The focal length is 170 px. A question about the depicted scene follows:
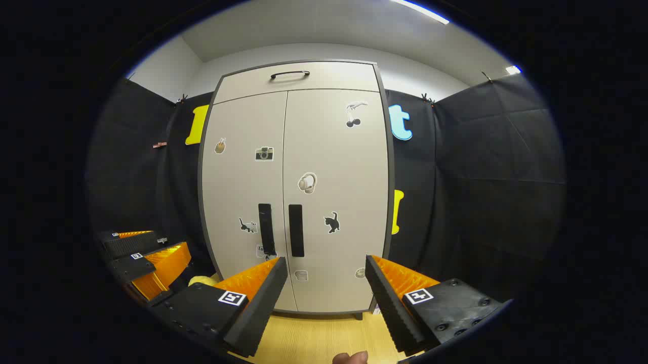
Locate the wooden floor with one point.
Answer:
(314, 338)

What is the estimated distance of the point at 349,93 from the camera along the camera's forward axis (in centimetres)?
35.6

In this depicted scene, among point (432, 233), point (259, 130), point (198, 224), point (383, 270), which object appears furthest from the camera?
point (432, 233)

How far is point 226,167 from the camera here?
1.175ft

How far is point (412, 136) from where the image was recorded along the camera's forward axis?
101.6cm

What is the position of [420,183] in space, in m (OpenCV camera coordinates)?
(0.686, -0.018, 1.028)

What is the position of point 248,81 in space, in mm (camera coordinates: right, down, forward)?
(-229, -353, 347)

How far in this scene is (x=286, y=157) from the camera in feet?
1.187

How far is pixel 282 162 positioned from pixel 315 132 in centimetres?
10.9

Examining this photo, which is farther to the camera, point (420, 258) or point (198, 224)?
point (420, 258)

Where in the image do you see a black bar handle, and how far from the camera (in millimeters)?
(307, 73), 346 millimeters

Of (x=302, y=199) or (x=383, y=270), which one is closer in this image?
(x=383, y=270)

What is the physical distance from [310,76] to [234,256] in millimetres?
609

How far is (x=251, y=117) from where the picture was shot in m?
0.356

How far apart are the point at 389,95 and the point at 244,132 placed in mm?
1153

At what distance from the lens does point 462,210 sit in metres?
0.656

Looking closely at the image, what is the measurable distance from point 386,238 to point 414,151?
92.4cm

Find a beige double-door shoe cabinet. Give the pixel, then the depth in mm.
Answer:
[298, 151], 362 mm

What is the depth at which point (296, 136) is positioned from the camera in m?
0.361

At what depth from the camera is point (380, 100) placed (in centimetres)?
35.5
